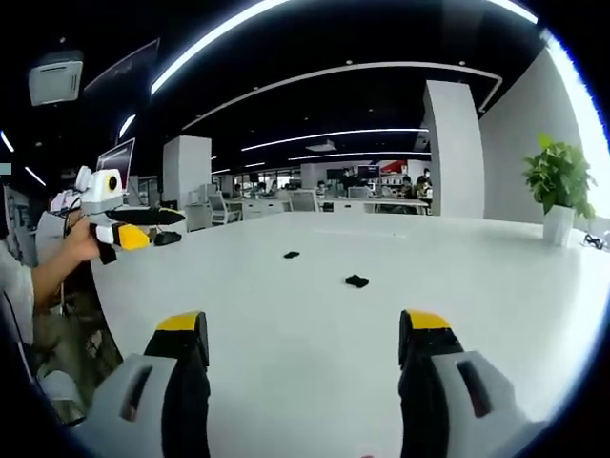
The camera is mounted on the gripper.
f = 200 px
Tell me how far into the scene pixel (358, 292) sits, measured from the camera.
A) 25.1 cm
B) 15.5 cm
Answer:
A) 25.1 cm
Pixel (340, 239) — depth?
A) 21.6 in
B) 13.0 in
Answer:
A) 21.6 in
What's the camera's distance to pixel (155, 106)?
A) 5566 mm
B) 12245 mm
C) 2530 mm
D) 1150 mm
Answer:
C) 2530 mm
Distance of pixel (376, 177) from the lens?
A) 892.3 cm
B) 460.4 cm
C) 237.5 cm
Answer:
B) 460.4 cm
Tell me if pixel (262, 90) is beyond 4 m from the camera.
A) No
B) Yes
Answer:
A) No
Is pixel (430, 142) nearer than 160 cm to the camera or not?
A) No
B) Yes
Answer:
A) No
